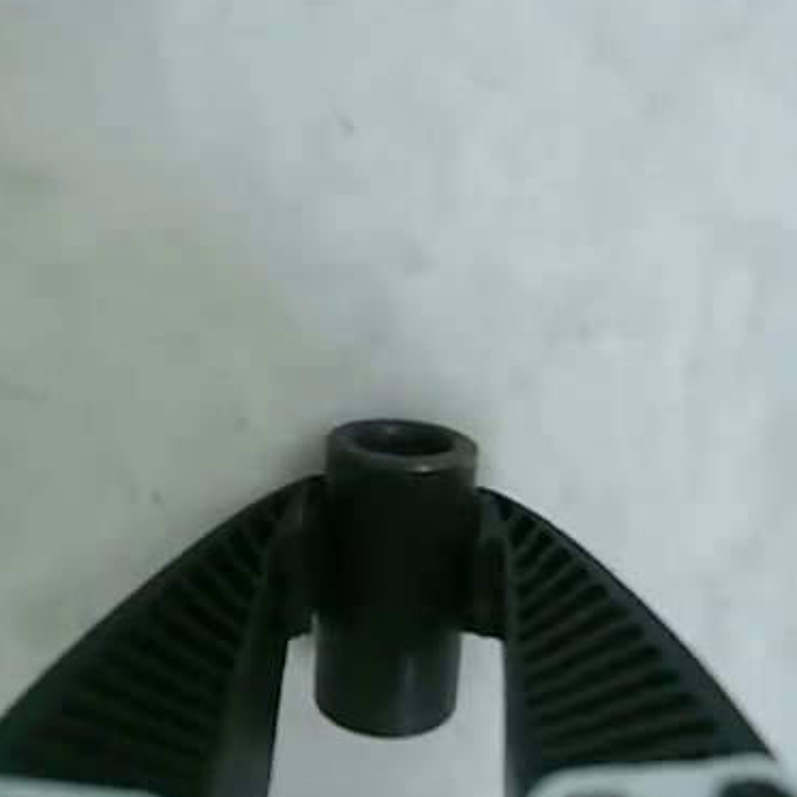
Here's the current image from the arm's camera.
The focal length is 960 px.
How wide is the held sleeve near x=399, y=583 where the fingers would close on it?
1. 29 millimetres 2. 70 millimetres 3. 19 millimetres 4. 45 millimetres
3
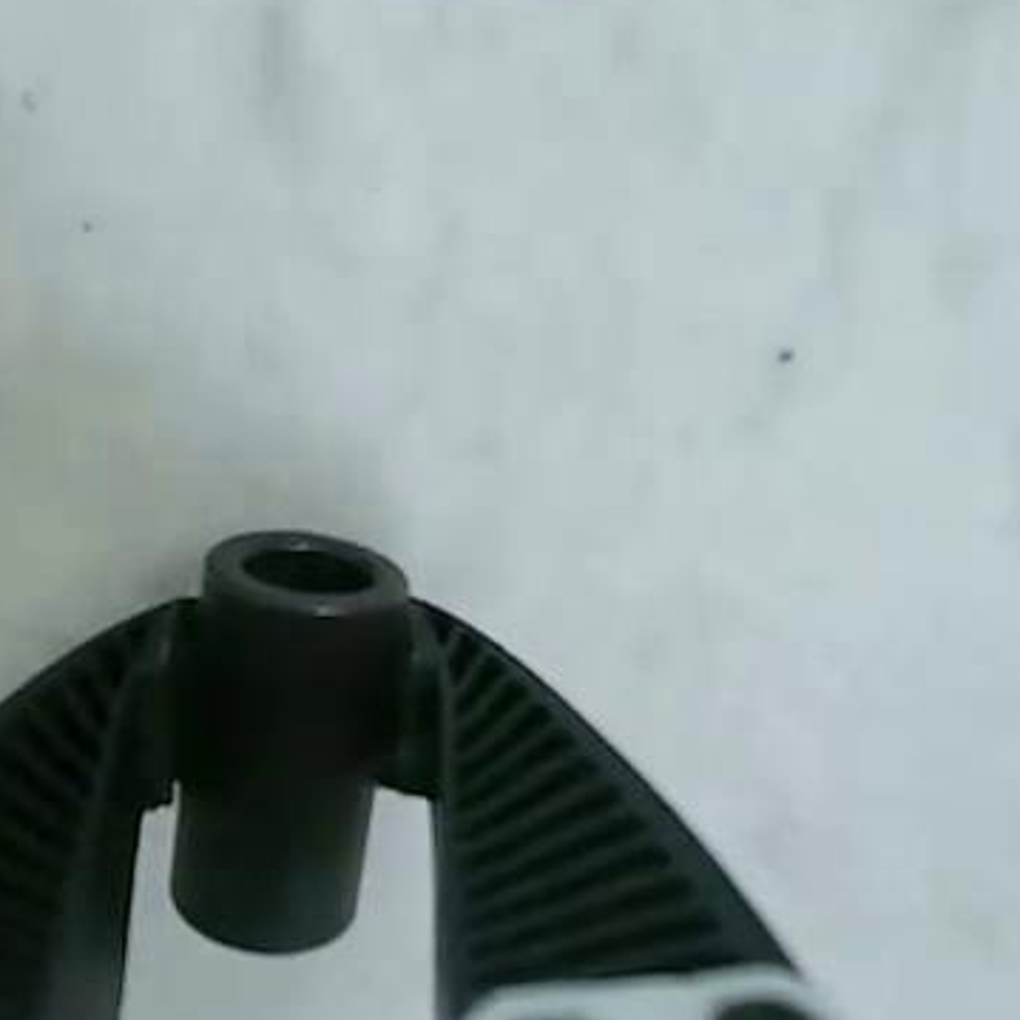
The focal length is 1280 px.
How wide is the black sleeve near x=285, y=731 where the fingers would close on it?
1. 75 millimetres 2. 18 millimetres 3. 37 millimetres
2
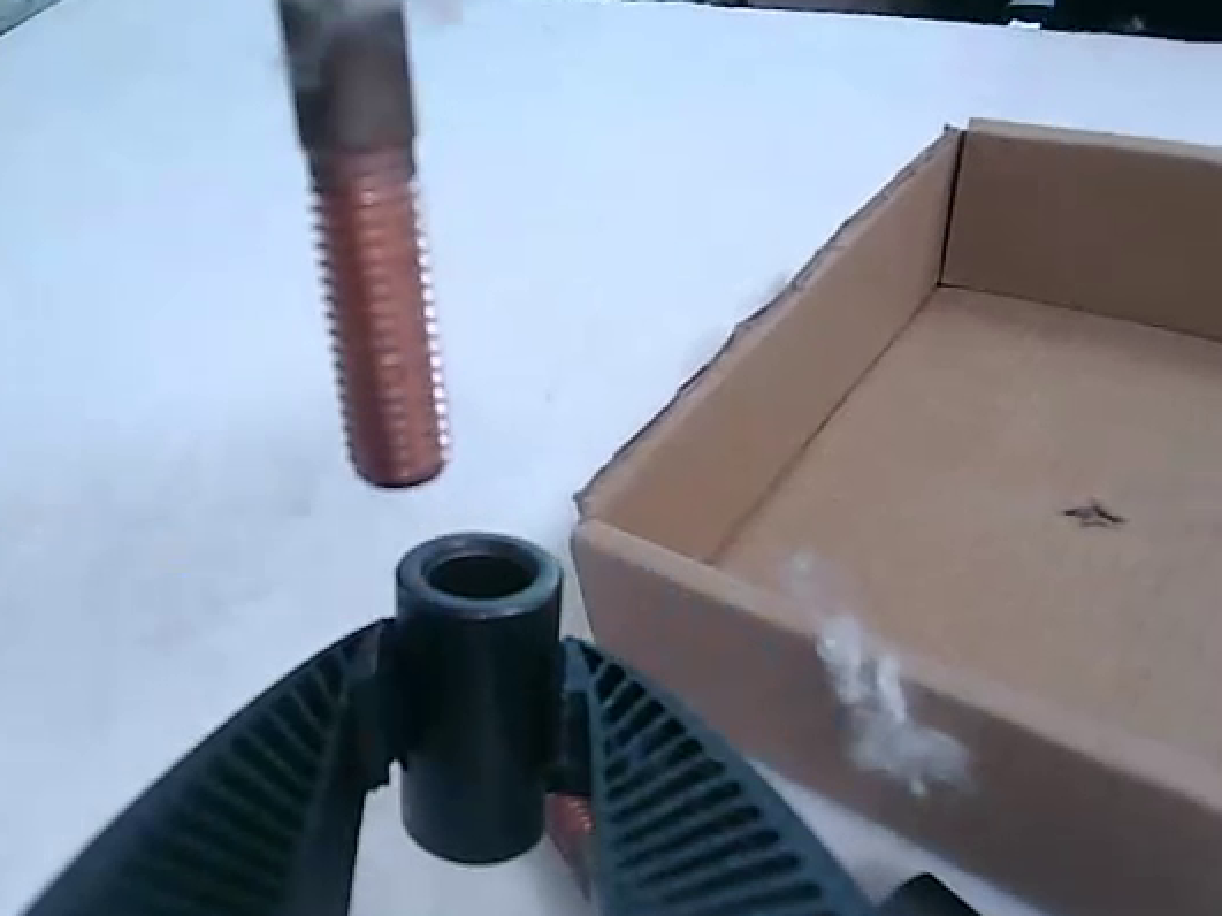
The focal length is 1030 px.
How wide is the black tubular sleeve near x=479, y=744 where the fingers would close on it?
19 millimetres
